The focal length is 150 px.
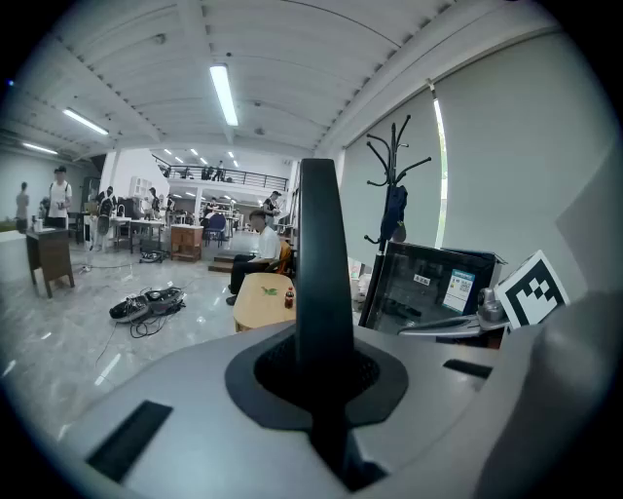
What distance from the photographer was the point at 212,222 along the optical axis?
10.874 ft

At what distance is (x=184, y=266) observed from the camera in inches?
95.94

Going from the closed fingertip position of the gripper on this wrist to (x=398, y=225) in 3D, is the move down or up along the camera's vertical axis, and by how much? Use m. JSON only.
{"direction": "up", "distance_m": 0.167}

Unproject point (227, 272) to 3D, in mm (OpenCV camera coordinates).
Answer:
(-1589, 463, 2624)

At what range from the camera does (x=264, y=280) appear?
1.512 meters

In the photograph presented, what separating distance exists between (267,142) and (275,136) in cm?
27.7

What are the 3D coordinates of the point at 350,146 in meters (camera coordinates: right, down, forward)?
(0.715, -1.775, 2.242)

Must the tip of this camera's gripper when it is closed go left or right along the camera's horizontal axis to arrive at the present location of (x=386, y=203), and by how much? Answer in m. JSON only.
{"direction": "right", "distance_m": 0.395}

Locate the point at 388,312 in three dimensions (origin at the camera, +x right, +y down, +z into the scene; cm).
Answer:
(32.4, 26.3, 54.0)

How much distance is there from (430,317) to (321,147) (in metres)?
3.433

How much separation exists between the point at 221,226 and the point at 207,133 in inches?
89.44

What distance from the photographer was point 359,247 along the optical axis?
1.813 m

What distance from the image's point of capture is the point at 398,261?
522mm

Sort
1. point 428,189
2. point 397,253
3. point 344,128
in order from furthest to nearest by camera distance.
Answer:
point 344,128, point 428,189, point 397,253

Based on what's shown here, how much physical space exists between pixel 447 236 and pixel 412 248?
0.737m

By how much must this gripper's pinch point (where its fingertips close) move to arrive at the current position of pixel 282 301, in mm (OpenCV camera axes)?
(-224, 372, 1025)

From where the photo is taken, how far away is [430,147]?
37.76 inches

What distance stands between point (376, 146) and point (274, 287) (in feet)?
7.046

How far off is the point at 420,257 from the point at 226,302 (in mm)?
2029

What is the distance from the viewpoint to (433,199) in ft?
3.151

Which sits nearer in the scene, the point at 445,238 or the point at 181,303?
the point at 445,238

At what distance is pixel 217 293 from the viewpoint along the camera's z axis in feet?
6.054

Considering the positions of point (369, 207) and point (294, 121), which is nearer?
point (369, 207)

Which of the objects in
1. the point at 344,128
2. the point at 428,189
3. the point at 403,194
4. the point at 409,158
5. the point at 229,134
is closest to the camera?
the point at 403,194

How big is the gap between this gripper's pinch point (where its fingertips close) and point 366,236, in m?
0.650

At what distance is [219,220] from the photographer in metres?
3.404

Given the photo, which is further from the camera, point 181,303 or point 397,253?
point 181,303
